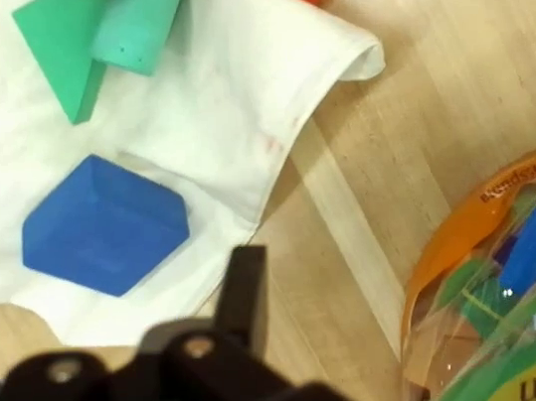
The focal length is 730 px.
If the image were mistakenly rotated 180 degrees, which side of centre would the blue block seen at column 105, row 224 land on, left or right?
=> right
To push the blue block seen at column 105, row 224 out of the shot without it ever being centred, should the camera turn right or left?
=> right
